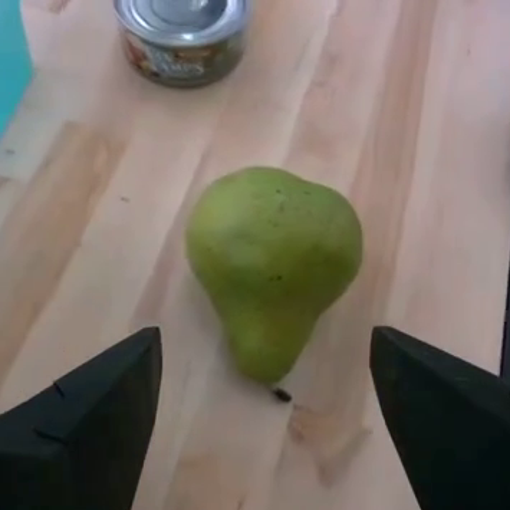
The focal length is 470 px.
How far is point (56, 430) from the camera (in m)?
0.060
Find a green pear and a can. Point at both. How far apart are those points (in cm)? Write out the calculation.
Green pear: pixel (273, 227), depth ≈ 18.2 cm
Can: pixel (181, 33), depth ≈ 27.1 cm
Gap across the image ≈ 12.9 cm
Depth gap = 27.1 - 18.2 = 8.9 cm
Straight-line distance = √(gap across the image² + depth gap²) = √(12.9² + 8.9²) = 15.7 cm
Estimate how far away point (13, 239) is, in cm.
25.1
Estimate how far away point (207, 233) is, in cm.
19.2
